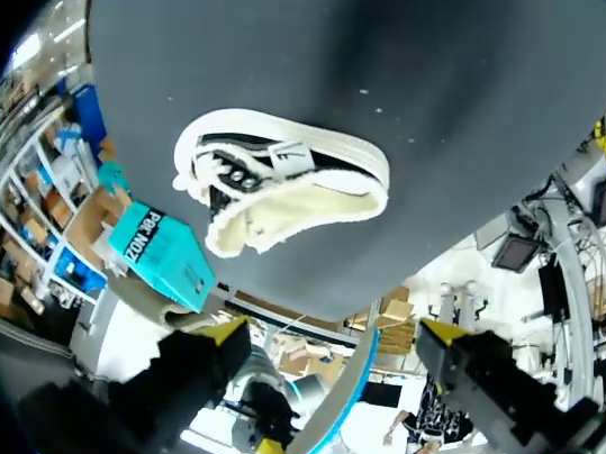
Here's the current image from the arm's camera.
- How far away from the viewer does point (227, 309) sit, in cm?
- 139.7 cm
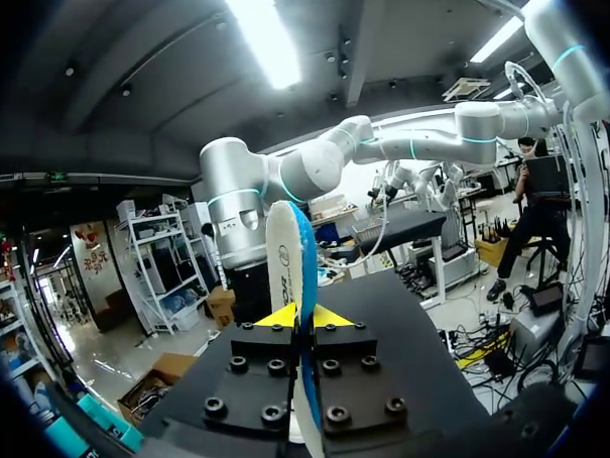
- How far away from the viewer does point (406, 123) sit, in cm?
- 415.6 cm
